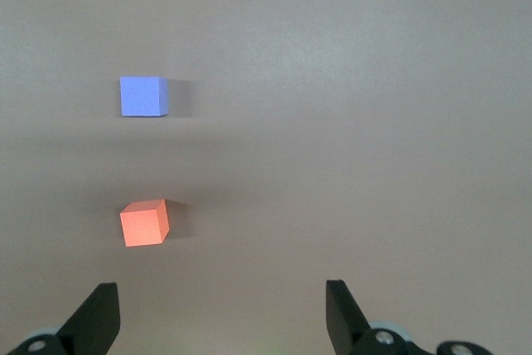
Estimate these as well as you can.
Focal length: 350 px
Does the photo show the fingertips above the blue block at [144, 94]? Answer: no
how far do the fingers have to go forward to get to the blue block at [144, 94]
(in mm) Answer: 399
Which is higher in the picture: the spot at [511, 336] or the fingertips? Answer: the fingertips
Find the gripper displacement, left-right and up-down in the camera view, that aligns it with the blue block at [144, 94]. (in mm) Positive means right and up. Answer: [-144, 115]
